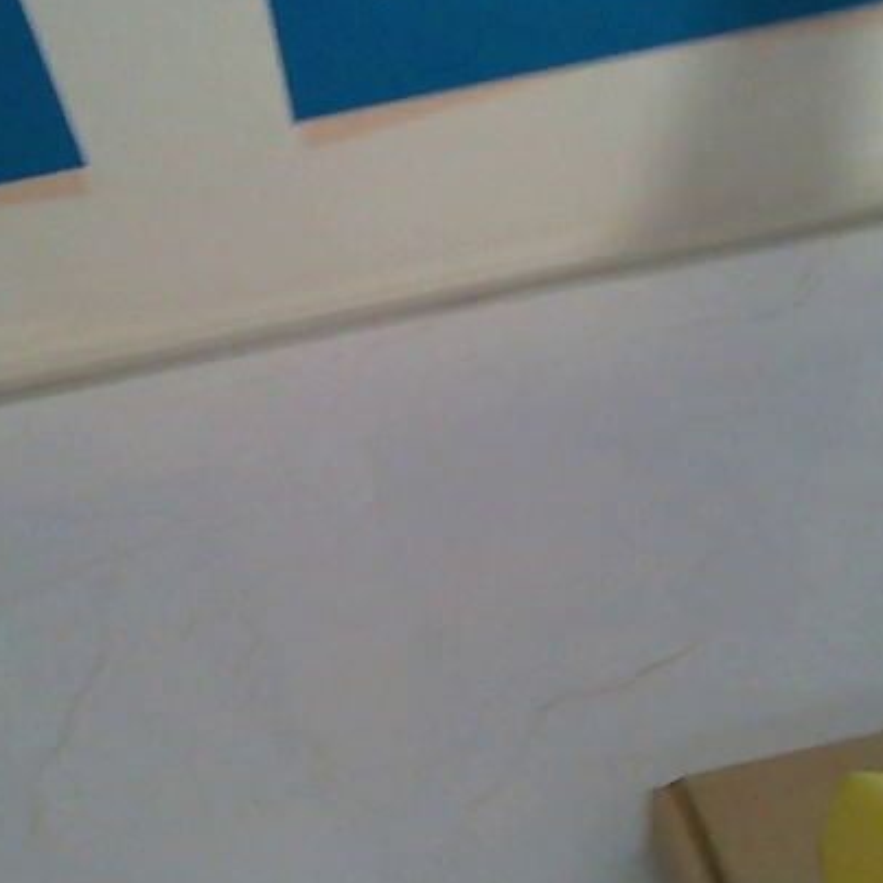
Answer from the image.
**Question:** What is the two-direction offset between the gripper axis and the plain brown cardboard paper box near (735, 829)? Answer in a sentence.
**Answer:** Move the gripper 11.1 cm to the right and 13.8 cm down.

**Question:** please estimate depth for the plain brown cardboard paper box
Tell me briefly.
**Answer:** About 27.0 cm.

